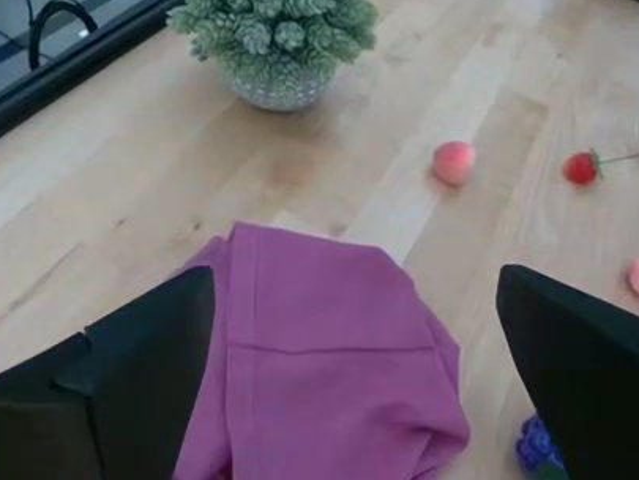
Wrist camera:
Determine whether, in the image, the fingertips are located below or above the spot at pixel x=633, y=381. above
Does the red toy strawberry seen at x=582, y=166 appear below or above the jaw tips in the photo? above
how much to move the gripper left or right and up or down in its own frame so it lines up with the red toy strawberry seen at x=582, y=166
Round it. 21 centimeters right; 6 centimeters down
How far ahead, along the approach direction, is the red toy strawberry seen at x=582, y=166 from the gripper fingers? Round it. about 31 centimeters
